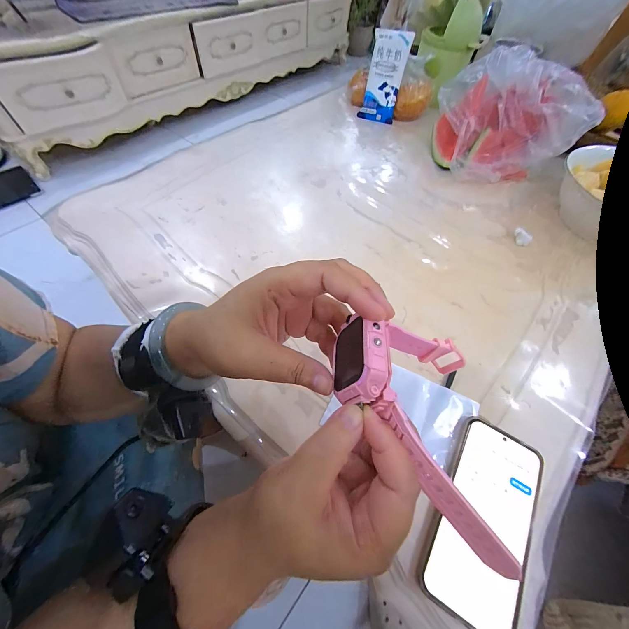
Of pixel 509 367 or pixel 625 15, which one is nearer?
pixel 509 367

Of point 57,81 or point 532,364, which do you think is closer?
point 532,364

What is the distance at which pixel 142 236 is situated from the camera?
1.394 ft

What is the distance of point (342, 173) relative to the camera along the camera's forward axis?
546mm

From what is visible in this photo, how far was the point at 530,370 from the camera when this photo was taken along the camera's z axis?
32.6 centimetres

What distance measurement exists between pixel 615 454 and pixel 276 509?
2.925 feet

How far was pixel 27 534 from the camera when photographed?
0.877 feet

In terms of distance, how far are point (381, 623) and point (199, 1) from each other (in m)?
2.448

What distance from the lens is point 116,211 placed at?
44.3cm

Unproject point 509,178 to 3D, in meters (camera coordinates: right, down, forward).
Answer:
(0.386, -0.271, 0.537)

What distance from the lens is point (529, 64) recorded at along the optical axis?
46.8 cm

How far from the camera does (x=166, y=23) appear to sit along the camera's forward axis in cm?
127.4

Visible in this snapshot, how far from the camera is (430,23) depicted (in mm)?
679

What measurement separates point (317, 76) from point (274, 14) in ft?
1.911

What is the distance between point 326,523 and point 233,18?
2.188 m

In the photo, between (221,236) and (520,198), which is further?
(520,198)

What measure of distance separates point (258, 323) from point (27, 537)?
13.31 inches

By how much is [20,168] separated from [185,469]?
188.5 centimetres

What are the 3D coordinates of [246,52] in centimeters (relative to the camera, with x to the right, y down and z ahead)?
(-39.4, -152.3, 157.4)

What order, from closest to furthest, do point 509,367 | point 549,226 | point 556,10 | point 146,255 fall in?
point 509,367 < point 146,255 < point 549,226 < point 556,10

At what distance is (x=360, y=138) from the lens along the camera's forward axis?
0.624 metres

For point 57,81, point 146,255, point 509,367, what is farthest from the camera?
point 57,81

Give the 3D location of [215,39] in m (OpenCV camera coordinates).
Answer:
(-0.518, -1.443, 1.422)
